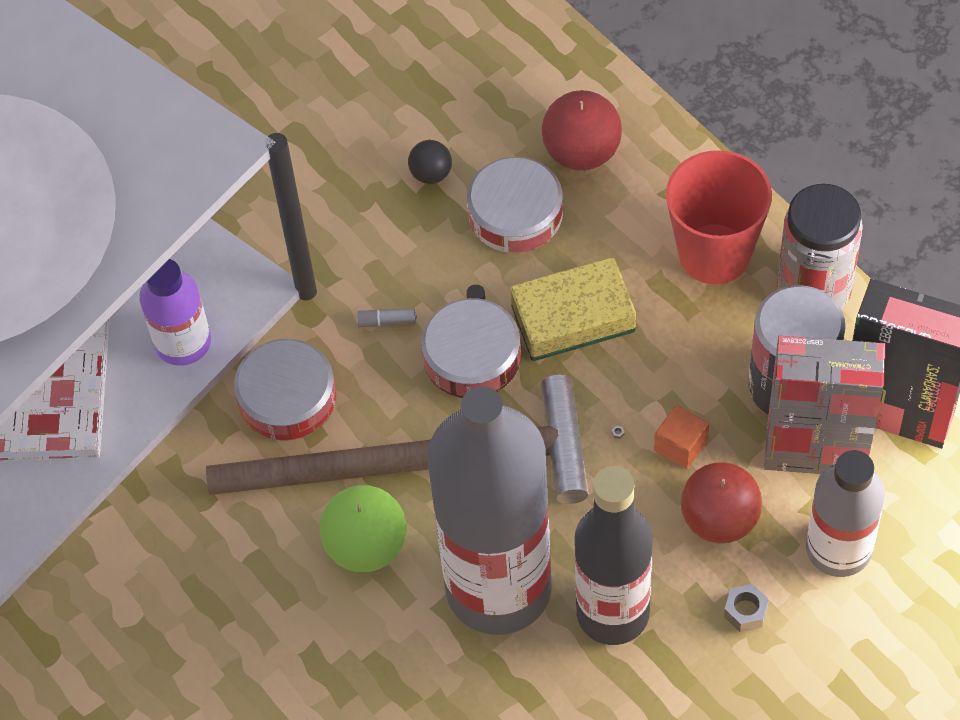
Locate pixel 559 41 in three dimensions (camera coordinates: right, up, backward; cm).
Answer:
(7.4, 29.8, -228.5)

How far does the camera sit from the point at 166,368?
2.114 metres

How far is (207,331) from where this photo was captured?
210.7 cm

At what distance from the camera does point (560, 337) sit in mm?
2093

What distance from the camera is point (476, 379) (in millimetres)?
2071

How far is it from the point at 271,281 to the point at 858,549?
1.870 feet

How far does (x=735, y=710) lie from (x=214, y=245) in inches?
24.63

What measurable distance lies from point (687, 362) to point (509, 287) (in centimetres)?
17.3

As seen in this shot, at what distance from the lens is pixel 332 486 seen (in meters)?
2.064

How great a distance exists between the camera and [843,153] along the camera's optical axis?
9.914 feet

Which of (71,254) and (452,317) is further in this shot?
(452,317)

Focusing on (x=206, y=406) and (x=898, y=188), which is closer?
(x=206, y=406)

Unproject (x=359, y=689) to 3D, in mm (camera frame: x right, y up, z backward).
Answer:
(-97, -266, -1972)

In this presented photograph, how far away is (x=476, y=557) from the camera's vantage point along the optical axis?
6.117ft

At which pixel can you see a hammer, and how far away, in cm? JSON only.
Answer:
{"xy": [413, 456], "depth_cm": 204.8}

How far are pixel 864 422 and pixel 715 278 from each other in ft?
0.768

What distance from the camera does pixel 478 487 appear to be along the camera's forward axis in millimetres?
1779

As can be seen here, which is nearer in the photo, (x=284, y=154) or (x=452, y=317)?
(x=284, y=154)
